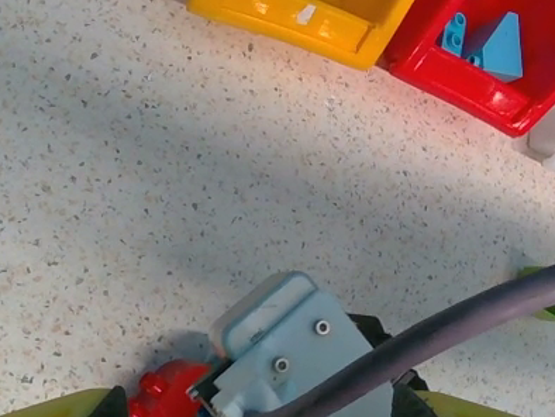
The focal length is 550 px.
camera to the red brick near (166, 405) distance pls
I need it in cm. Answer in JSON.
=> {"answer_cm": 25.5}
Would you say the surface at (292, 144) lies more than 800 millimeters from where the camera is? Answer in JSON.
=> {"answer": false}
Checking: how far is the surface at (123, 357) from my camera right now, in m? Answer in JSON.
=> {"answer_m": 0.278}
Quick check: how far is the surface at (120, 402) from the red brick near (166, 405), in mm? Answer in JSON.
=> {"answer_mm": 183}
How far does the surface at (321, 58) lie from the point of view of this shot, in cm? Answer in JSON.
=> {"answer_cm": 36.1}
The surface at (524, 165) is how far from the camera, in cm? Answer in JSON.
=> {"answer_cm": 44.4}
